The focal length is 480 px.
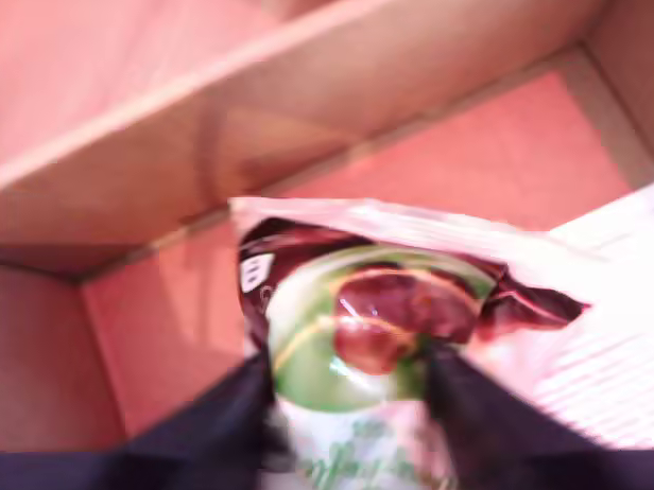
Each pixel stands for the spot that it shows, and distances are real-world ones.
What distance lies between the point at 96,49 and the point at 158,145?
10.9 centimetres

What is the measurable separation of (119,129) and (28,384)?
0.073 m

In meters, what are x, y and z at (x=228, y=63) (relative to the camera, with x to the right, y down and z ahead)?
(-0.021, -0.040, 0.107)

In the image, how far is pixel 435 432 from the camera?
0.108 meters

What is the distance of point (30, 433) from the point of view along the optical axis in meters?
0.122

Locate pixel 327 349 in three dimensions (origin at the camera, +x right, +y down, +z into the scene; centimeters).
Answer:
(0.0, 2.3, 10.7)

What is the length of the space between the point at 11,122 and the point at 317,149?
0.433 ft

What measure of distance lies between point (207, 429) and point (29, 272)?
0.095m

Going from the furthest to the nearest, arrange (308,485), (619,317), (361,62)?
(619,317) > (361,62) > (308,485)

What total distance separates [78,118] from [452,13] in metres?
0.149

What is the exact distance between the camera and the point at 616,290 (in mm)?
149

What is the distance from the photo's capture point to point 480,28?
5.08 inches

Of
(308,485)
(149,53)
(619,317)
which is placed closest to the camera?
(308,485)

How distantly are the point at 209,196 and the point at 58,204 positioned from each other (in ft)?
0.146

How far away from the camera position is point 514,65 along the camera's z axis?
0.163 metres

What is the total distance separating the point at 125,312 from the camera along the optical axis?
6.78 inches

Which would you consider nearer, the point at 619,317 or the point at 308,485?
the point at 308,485

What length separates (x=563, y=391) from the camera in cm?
14.6

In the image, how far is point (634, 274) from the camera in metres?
0.150

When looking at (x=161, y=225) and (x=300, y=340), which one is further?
(x=161, y=225)

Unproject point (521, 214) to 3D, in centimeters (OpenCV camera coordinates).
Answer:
(6.5, -1.0, 15.8)

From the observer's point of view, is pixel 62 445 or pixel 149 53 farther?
pixel 149 53

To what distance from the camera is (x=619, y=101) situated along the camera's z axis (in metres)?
0.162
